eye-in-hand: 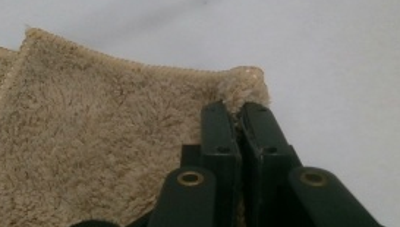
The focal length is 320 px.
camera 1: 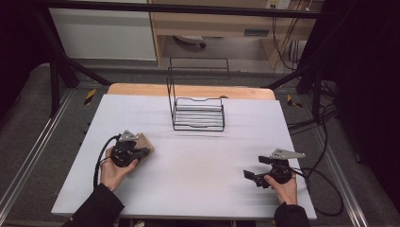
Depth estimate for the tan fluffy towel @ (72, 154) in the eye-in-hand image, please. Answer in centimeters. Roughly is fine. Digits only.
13
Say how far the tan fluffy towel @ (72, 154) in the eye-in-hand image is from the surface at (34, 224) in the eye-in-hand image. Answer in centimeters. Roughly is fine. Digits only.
3
